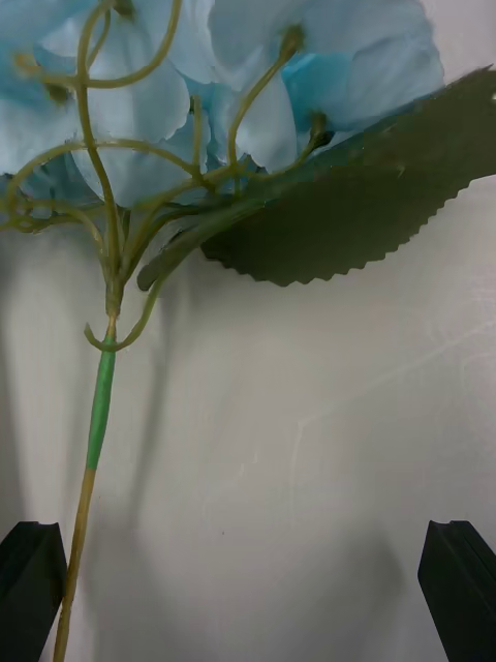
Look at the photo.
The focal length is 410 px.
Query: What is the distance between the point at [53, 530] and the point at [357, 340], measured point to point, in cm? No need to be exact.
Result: roughly 10cm
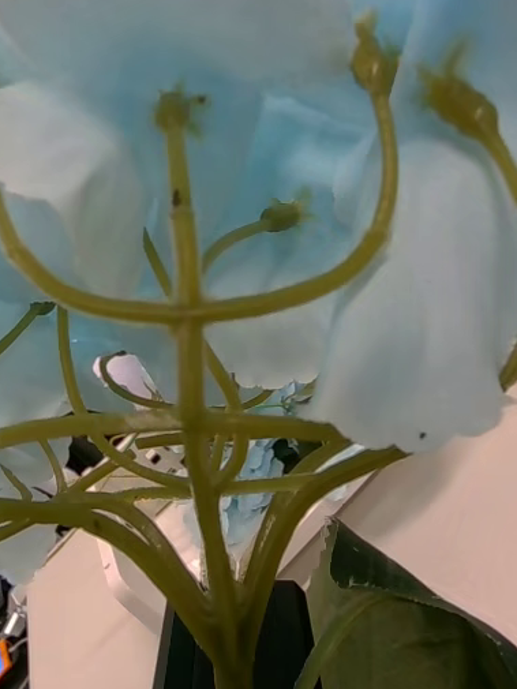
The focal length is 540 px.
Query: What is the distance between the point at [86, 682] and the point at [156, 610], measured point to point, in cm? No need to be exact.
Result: roughly 19cm
